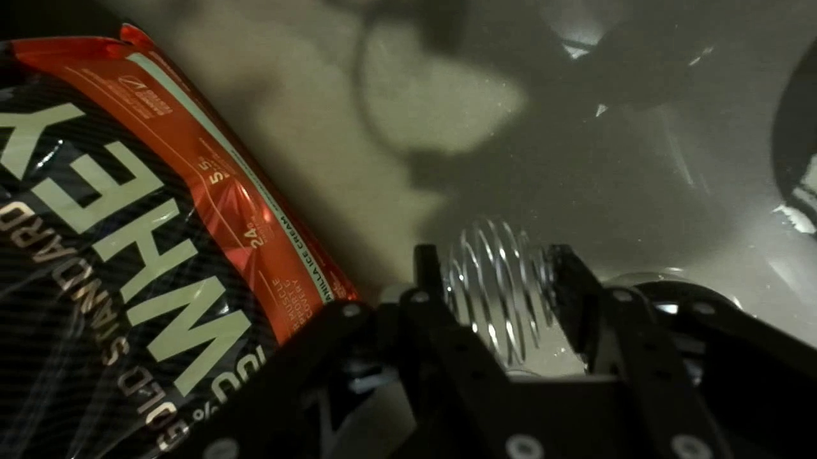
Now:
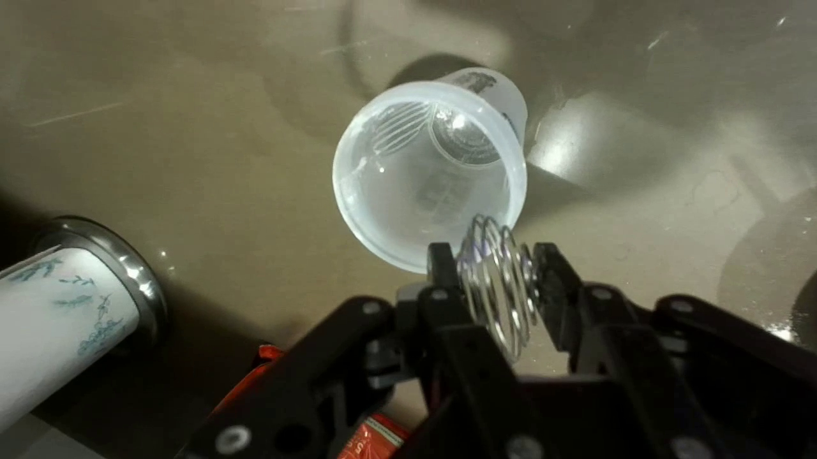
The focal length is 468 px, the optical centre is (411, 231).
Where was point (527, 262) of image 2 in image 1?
moved
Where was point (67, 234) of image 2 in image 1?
out of view
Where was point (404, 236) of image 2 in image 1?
out of view
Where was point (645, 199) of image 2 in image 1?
out of view
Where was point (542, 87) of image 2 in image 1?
out of view
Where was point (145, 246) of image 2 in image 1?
out of view
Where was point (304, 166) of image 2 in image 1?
out of view
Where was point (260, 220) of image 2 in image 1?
out of view
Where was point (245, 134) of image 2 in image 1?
out of view
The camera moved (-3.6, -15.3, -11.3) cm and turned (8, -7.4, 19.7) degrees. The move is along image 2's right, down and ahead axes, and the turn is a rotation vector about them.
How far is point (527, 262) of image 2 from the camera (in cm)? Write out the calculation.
Match in image 1: it moved, so can't triangulate
Estimated depth: about 17.1 cm
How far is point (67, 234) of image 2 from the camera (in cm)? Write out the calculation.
Match in image 1: out of view, so can't triangulate
Estimated depth: about 51.3 cm
